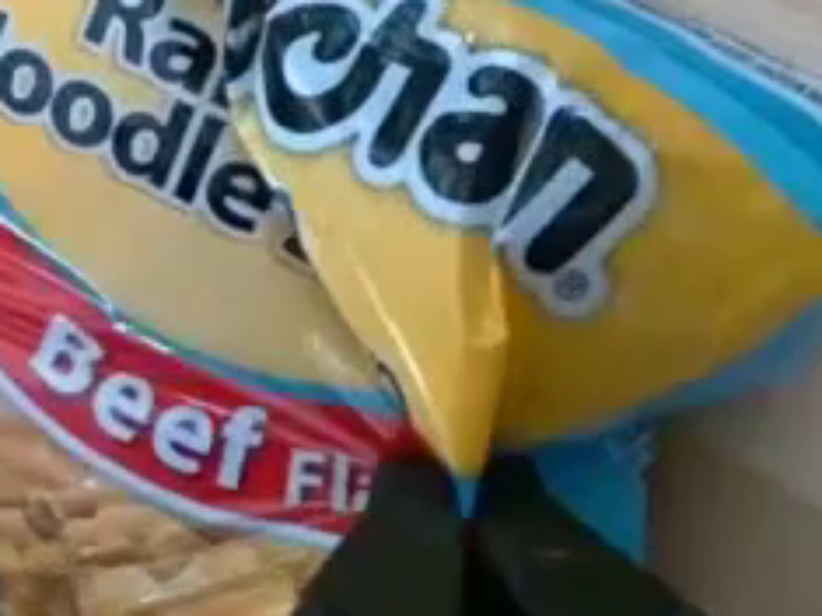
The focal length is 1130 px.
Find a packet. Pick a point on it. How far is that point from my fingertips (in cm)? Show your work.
Where the fingertips would meet: pixel (482, 501), depth ≈ 10.9 cm
Packet: pixel (599, 197), depth ≈ 9.4 cm
Forward = object depth − fingertip depth = 9.4 − 10.9 = -1.5 cm
Right of the fingertips ≈ 0.8 cm
Down from the fingertips ≈ -2.8 cm
Total distance = √(forward² + right² + down²) = √((-1.5)² + 0.8² + (-2.8)²) = 3.3 cm
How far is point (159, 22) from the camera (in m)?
0.110
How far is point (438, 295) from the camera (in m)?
0.095
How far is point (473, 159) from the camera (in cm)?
9.5
